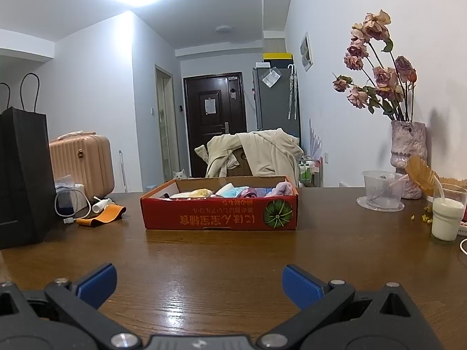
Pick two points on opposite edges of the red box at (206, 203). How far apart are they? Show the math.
Actual size ≈ 32.2 cm
Opposite edges: (140, 203), (297, 203)
Size in the image = 297 - 140 = 157 px
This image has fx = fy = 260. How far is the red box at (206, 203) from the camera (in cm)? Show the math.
Depth = focal length * actual size / size in the image = 260 * 32.2 / 157 = 53.3 cm
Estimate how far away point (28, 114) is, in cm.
51.4
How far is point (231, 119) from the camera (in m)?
4.779
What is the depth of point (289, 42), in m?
2.814
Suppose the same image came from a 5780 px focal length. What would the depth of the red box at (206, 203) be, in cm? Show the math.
Depth = focal length * actual size / size in the image = 5780 * 32.2 / 157 = 1185.5 cm
